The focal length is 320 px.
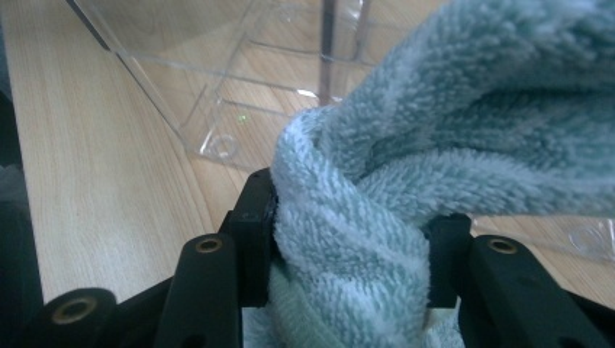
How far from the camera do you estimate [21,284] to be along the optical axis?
8.78 inches

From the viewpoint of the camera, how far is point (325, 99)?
0.676 feet

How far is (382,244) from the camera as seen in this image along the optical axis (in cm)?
6.9

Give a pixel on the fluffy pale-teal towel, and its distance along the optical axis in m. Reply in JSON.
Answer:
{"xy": [450, 131], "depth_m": 0.064}

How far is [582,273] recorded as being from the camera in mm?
157

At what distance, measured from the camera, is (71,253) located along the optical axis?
0.538 ft

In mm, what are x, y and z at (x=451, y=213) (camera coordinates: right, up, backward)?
(32, -9, -69)

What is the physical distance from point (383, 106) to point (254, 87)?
163mm

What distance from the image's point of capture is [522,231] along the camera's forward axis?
0.167 metres

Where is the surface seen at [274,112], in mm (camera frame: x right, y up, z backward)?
(-20, 39, -202)

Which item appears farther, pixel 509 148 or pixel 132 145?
pixel 132 145

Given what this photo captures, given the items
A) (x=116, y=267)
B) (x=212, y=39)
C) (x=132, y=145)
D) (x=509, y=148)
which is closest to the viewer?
(x=509, y=148)

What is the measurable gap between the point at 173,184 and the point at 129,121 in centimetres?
5.8

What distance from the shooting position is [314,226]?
0.071 m

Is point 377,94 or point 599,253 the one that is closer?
point 377,94

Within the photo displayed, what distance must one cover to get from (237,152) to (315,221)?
0.420 ft

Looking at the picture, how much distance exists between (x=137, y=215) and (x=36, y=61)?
0.153 meters

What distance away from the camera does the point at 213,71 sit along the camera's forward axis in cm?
21.7
